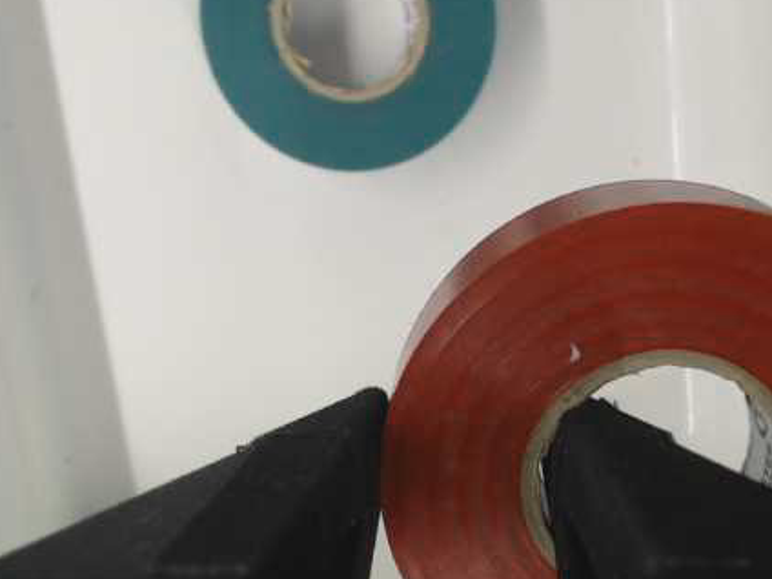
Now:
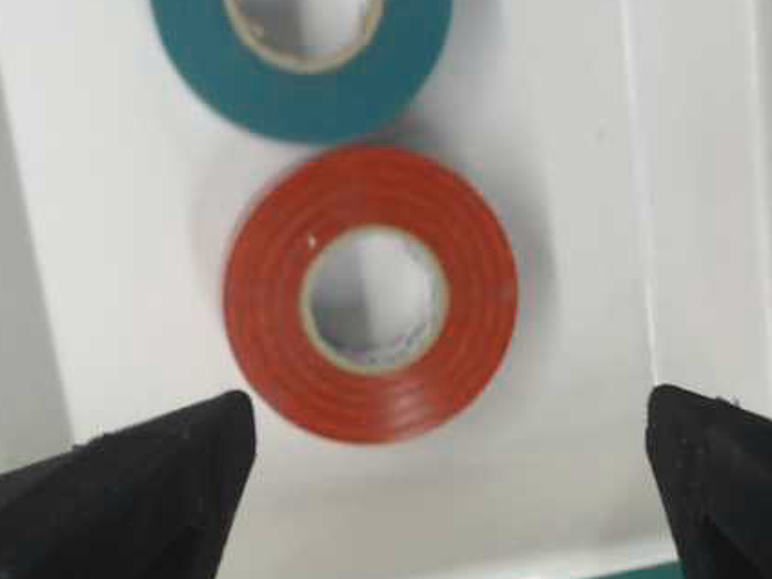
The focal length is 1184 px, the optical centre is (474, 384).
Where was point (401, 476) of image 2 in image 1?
hidden
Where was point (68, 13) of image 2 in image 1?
[122, 42]
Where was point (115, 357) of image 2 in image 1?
[169, 371]
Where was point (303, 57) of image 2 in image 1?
[348, 87]
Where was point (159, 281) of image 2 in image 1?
[210, 298]
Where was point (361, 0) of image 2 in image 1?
[408, 31]
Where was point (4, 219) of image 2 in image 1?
[63, 240]
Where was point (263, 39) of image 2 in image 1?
[309, 69]
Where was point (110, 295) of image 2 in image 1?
[163, 312]
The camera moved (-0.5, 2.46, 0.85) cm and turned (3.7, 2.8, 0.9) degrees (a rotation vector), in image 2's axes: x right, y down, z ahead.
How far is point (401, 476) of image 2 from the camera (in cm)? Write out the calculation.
Same point in image 1: hidden, so can't triangulate
Depth ≈ 32.3 cm
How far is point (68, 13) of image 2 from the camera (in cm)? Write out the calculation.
Same point in image 1: (122, 42)
Lens distortion: small
Without the rotation = (122, 42) rotated by (-3.7, -2.8, -0.9) degrees = (60, 125)
Shift in y = 125 − 13 = 112 px
Pixels from centre = 125 − 384 = -259 px
Depth = (focal length × move down − pixels from centre × move ahead) ÷ shift = (1184 × 2.46 − (-259) × 0.85) ÷ 112 = (2912.64 − (-220.15)) ÷ 112 = 3132.79 ÷ 112 = 28.0 cm
